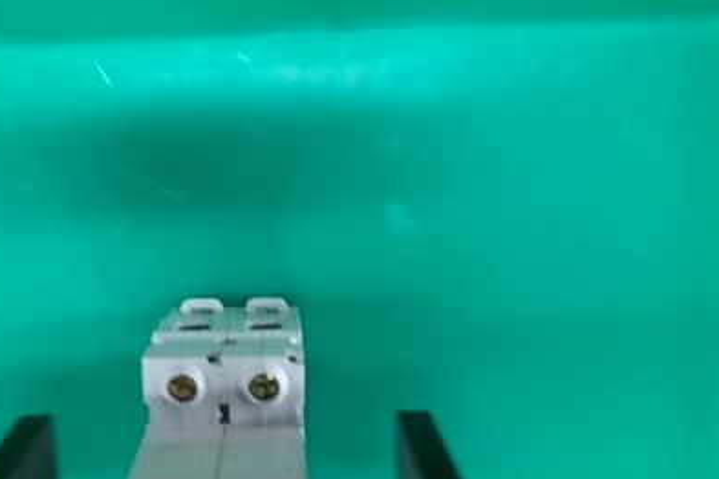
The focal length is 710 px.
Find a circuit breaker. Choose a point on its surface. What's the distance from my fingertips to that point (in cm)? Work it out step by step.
Where the fingertips would meet: pixel (224, 436), depth ≈ 16.4 cm
Circuit breaker: pixel (225, 459), depth ≈ 14.3 cm
Forward = object depth - fingertip depth = 14.3 - 16.4 = -2.1 cm
Right of the fingertips ≈ 0.2 cm
Down from the fingertips ≈ -0.3 cm
Total distance = √(forward² + right² + down²) = √((-2.1)² + 0.2² + (-0.3)²) = 2.1 cm
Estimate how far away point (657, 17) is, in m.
0.182
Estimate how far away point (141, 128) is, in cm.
18.9
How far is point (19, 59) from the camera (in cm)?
18.7
